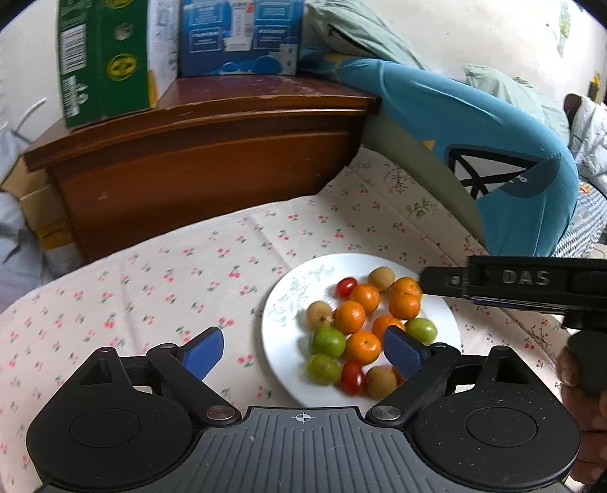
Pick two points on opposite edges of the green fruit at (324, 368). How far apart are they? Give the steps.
Real size ≈ 2.3 cm
Opposite edges: (312, 380), (333, 360)
Size in the image = sqrt((333 - 312)^2 + (380 - 360)^2) = 29 px
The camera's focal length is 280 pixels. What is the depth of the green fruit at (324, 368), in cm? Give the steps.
Distance = focal length * real size / size in the image = 280 * 2.3 / 29 = 22.2 cm
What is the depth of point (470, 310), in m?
0.296
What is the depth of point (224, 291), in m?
0.291
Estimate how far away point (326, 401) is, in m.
0.209
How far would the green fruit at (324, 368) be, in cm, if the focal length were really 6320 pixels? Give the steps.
Distance = focal length * real size / size in the image = 6320 * 2.3 / 29 = 501.2 cm
